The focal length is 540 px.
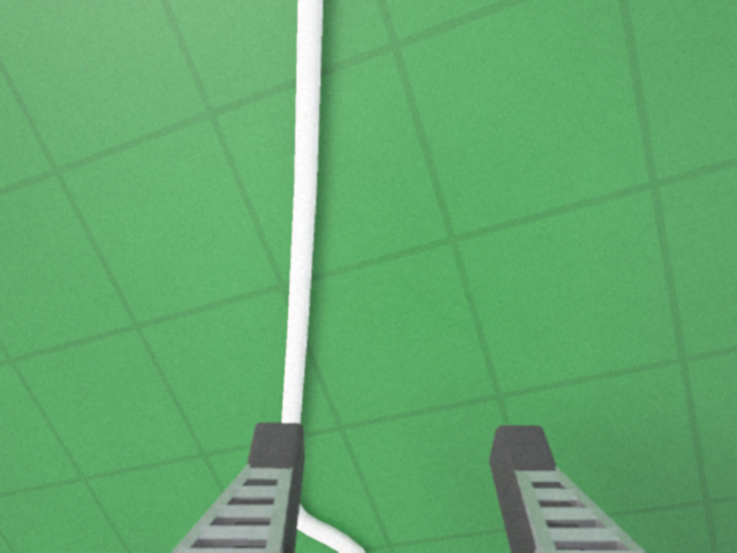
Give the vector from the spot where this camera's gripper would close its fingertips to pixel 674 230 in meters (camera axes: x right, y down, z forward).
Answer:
(0.074, -0.047, 0.028)

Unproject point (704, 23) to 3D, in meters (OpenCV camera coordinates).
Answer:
(0.077, -0.058, 0.125)

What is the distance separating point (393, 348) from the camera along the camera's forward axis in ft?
0.549

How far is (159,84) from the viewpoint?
0.484 ft

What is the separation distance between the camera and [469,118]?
0.457 feet

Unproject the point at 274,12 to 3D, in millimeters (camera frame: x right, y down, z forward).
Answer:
(-24, -67, 137)

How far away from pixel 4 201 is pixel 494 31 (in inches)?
5.97

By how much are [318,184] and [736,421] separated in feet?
0.461

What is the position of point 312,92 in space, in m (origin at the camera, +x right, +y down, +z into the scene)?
(-0.014, -0.047, 0.137)

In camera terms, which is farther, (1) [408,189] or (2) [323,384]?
(2) [323,384]

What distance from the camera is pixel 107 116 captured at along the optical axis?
0.501 ft

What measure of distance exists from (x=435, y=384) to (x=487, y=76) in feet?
0.298

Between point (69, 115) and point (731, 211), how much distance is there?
0.181 metres

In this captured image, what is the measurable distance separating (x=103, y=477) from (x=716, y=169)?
8.84 inches

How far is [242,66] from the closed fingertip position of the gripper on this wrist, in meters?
0.102

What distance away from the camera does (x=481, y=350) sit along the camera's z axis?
16.3 cm

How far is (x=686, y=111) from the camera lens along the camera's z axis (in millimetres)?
132

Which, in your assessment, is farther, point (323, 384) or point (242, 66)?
point (323, 384)

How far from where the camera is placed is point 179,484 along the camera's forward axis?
20.1 cm

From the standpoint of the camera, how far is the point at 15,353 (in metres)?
0.189

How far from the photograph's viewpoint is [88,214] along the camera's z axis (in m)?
0.165

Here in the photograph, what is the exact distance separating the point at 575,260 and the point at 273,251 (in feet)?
0.282

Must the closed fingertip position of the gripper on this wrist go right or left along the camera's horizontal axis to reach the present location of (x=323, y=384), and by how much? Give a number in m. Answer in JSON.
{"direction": "left", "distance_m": 0.021}
